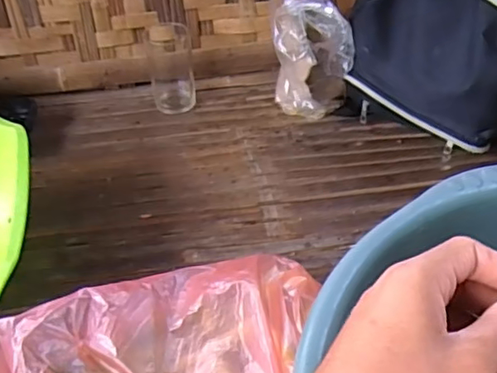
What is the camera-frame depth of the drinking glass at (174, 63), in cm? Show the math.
Opposite edges: (166, 22), (175, 114)
Physical span across the view ≈ 13.1 cm
Span in pixels = √((175 - 166)² + (114 - 22)²) = 92 px
Focal length ≈ 560 px
Depth = focal length × physical span / span in pixels = 560 × 13.1 / 92 = 79.7 cm
